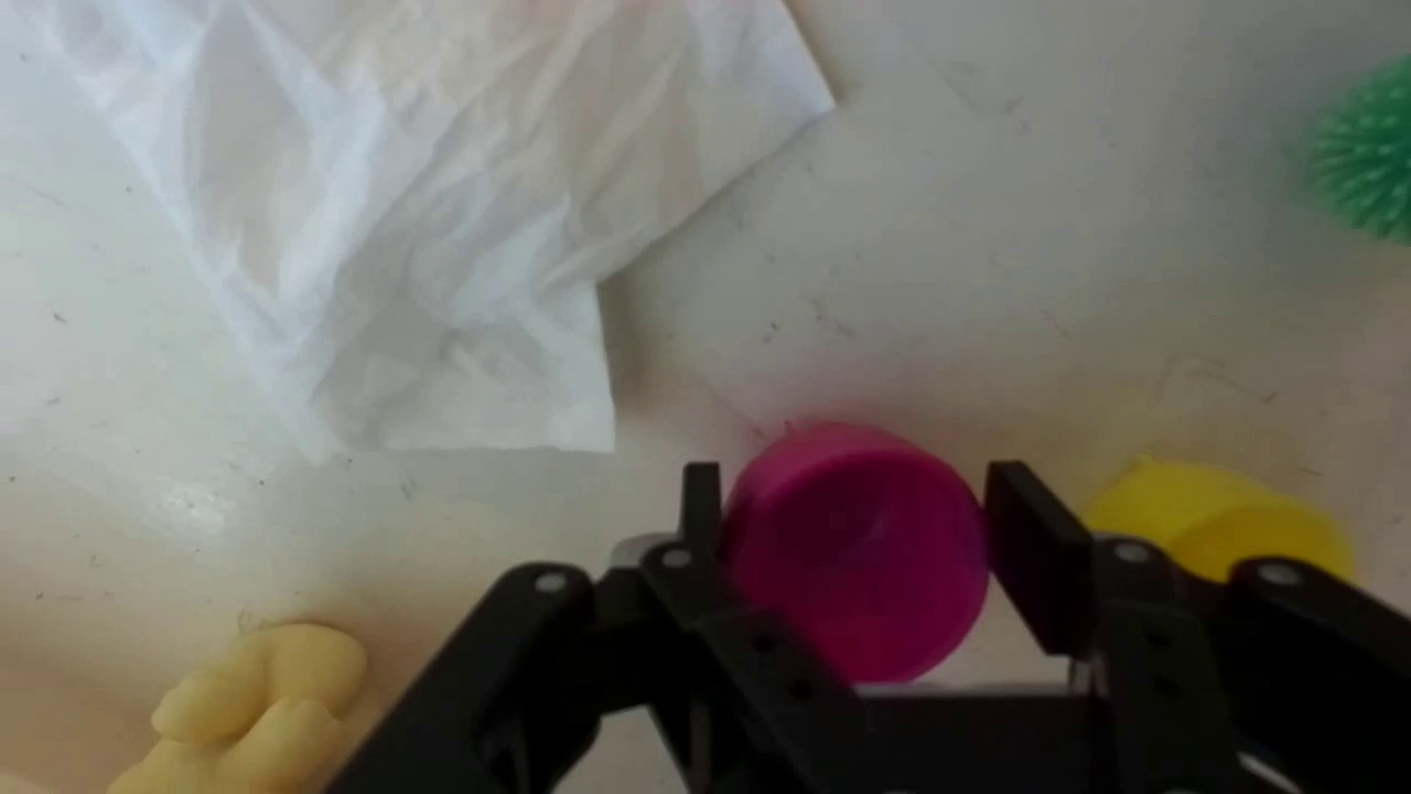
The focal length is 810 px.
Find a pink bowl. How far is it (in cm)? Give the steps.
Location: (854, 525)
Endpoints: (756, 458), (968, 630)
Size in pixels = √((968 - 756)² + (630 - 458)²) = 273 px
Physical size ≈ 6.2 cm
Depth = focal length × physical size / size in pixels = 810 × 6.2 / 273 = 18.4 cm
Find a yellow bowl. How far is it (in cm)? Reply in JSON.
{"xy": [1197, 508], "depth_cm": 17.5}
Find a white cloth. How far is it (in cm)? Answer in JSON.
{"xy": [419, 158], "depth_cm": 13.2}
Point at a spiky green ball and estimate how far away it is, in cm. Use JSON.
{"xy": [1364, 136], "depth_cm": 15.5}
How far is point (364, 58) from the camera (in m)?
0.128
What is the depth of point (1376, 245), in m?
0.185
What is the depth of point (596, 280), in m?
0.156
